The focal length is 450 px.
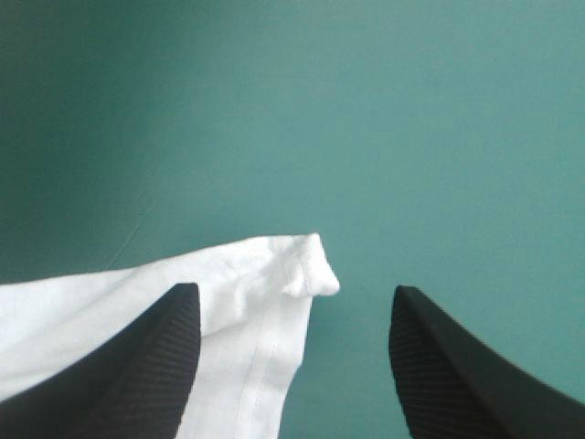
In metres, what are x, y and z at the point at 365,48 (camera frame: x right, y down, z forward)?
(0.037, -0.075, 0.226)

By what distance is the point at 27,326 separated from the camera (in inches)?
6.94

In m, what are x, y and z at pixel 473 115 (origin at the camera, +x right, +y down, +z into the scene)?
(0.092, -0.042, 0.230)

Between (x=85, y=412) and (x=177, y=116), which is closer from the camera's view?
(x=85, y=412)

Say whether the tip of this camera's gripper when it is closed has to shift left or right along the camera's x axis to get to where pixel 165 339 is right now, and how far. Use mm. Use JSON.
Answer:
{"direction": "left", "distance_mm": 27}

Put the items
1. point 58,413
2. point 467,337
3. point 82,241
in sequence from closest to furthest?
1. point 58,413
2. point 467,337
3. point 82,241

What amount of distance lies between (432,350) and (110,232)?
0.504ft

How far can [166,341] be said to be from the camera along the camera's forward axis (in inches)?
3.67

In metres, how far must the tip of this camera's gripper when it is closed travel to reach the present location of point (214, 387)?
0.088

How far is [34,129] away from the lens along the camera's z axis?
0.200 m

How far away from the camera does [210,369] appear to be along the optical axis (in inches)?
7.48

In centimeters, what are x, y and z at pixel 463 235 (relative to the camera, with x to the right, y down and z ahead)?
(8.4, 1.8, 22.2)

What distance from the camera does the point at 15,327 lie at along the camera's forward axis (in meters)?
0.176

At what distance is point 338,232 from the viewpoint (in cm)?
21.4

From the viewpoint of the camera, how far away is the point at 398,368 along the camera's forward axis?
0.374ft

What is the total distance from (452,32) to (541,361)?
169 mm

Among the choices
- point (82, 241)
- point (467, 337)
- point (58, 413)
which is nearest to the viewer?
point (58, 413)

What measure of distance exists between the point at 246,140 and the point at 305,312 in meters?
0.083

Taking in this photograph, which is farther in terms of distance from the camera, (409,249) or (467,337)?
(409,249)

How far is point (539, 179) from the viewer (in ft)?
0.758

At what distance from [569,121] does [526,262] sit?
0.078m

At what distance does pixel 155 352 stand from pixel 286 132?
0.145m

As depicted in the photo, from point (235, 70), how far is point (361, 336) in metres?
0.138

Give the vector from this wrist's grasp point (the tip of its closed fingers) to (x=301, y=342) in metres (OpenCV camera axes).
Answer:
(0.003, 0.030, 0.072)

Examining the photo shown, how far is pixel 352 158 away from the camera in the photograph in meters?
0.219

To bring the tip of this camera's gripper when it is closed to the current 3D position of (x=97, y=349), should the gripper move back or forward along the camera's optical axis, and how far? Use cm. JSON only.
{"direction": "back", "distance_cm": 3.7}

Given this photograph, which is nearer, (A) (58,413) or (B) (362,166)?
(A) (58,413)
